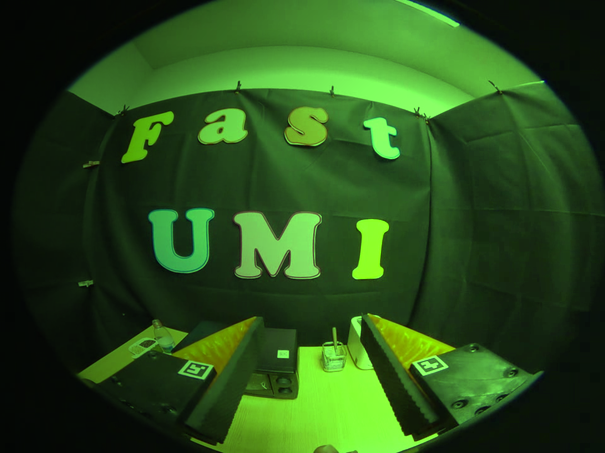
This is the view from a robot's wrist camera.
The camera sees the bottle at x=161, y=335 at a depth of 0.46 metres.
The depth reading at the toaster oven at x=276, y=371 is 0.35 metres.
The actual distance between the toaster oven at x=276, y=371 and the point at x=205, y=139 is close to 1.00 metres.
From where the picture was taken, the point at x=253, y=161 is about 0.78 metres away.
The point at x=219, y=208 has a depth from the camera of 0.77 metres.
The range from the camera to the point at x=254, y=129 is 0.77 metres.
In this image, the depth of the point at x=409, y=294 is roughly 0.86 metres.
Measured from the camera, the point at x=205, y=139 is 0.75 metres away.
